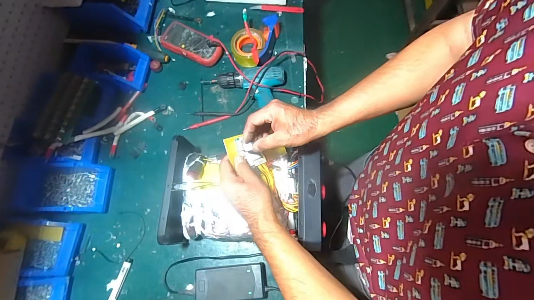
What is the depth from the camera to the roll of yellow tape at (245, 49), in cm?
76.9
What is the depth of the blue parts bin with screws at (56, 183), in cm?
64.2
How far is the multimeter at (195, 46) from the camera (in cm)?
78.2
